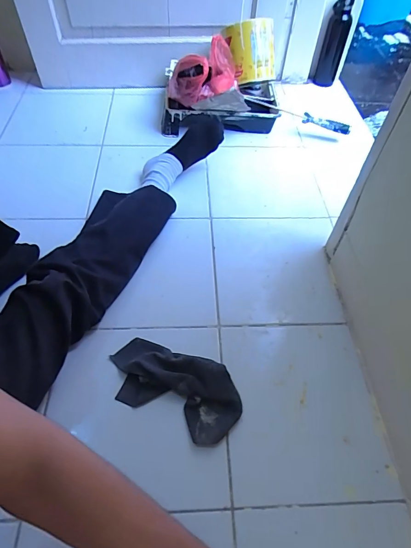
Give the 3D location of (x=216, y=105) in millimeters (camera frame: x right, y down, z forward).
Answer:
(32, -472, 998)

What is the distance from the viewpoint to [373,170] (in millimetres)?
627

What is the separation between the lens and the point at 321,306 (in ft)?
2.386

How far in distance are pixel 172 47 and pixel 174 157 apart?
1.654ft

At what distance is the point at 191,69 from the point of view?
0.913 metres

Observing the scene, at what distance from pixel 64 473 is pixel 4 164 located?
0.976 meters

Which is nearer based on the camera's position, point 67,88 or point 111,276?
point 111,276

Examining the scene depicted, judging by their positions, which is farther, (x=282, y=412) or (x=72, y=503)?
(x=282, y=412)

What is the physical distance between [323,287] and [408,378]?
0.767ft

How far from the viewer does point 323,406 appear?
1.982 feet

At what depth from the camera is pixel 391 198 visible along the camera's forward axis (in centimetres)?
65.7

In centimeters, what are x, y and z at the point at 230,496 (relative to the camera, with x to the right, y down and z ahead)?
(3.7, 32.7, 52.3)

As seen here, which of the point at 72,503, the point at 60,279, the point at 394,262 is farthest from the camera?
the point at 394,262

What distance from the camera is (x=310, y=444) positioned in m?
0.599

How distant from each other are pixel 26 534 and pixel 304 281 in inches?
25.13

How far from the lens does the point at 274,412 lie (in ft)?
2.045

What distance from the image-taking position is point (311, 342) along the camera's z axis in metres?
0.677

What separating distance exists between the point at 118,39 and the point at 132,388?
1082mm

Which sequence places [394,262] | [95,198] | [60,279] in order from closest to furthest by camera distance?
[60,279]
[394,262]
[95,198]

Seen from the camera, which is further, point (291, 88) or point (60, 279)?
point (291, 88)

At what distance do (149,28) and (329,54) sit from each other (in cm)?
63.4

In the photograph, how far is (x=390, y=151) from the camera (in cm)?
59.8

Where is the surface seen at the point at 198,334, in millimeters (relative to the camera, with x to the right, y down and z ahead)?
(-14, 116, 678)
